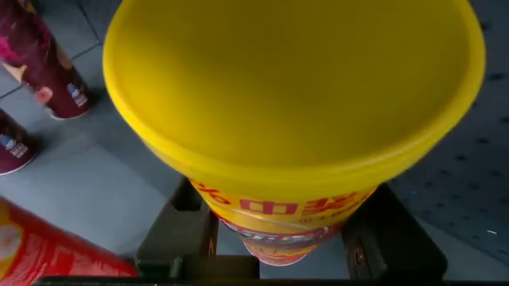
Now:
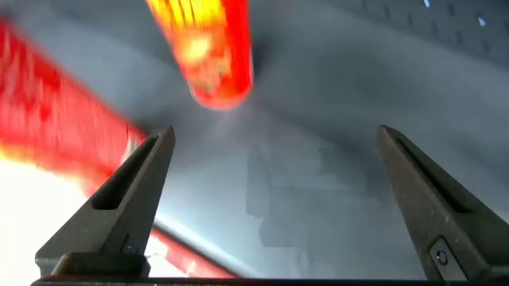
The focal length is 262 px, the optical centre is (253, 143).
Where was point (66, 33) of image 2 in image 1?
[94, 161]
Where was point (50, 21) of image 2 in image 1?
[85, 149]
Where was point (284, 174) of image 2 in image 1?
out of view
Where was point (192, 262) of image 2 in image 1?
out of view
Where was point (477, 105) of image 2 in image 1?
out of view
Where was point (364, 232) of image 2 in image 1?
out of view
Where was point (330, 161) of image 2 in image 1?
out of view
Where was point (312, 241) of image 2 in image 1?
out of view
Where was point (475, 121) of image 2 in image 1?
out of view
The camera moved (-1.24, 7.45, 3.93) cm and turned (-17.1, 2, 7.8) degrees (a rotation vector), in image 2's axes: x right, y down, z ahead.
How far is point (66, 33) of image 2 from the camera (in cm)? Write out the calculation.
Match in image 1: (94, 161)
Lens distortion: small
With the camera's turn undone = (94, 161) rotated by (17.1, -2, -7.8) degrees = (78, 105)
Disparity in y = 105 − 33 = 72 px
Pixels from centre = 105 − 143 = -38 px
Depth = (focal length × move down − pixels from centre × move ahead) ÷ disparity = (262 × 7.45 − (-38) × 3.93) ÷ 72 = (1951.9 − (-149.34)) ÷ 72 = 2101.24 ÷ 72 = 29.2 cm
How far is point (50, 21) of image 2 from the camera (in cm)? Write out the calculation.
Match in image 1: (85, 149)
Lens distortion: small
With the camera's turn undone = (85, 149) rotated by (17.1, -2, -7.8) degrees = (64, 94)
Disparity in y = 94 − 21 = 73 px
Pixels from centre = 94 − 143 = -49 px
Depth = (focal length × move down − pixels from centre × move ahead) ÷ disparity = (262 × 7.45 − (-49) × 3.93) ÷ 73 = (1951.9 − (-192.57)) ÷ 73 = 2144.47 ÷ 73 = 29.4 cm
